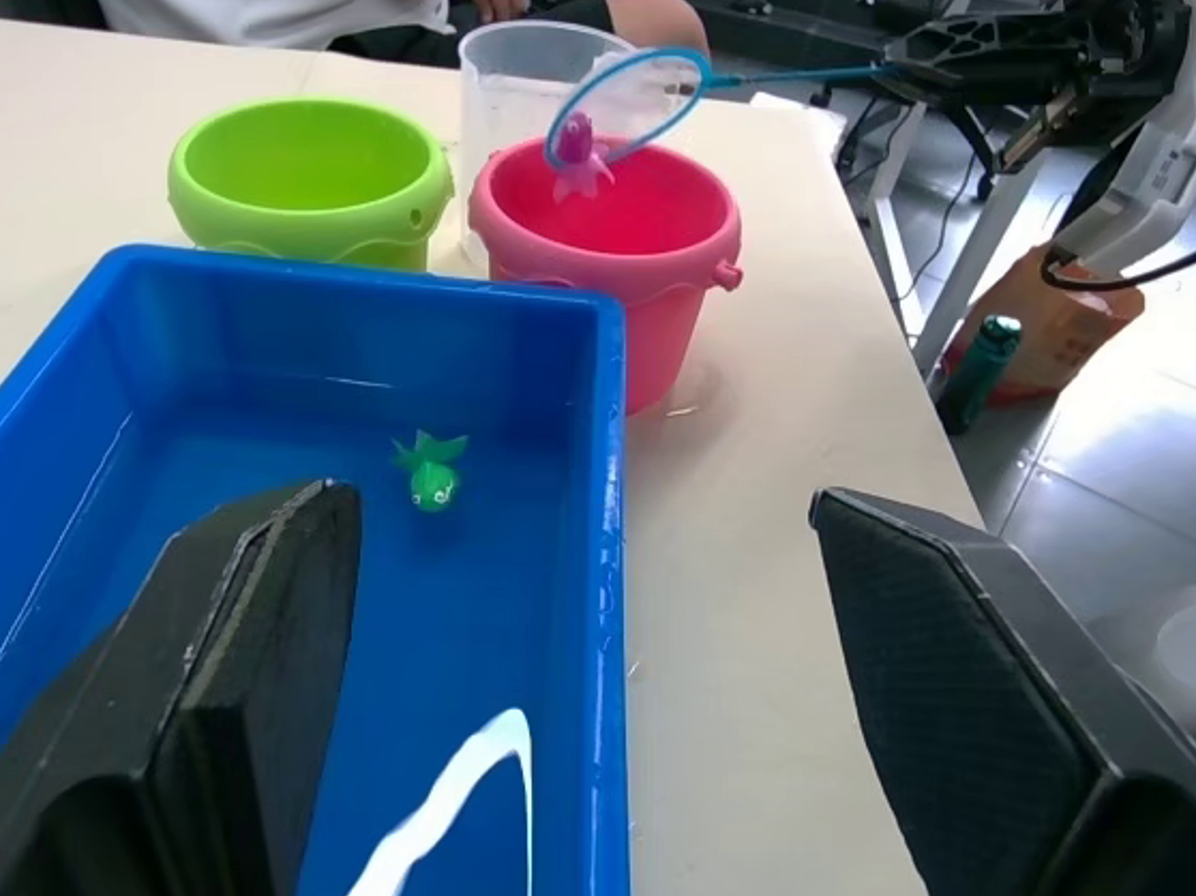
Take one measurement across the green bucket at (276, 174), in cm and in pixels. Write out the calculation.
True size ≈ 10.9 cm
Edges: (169, 163), (450, 194)
Apparent size = √((450 - 169)² + (194 - 163)²) = 283 px
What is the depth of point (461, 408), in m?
0.333
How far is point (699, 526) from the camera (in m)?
0.338
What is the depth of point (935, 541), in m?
0.074
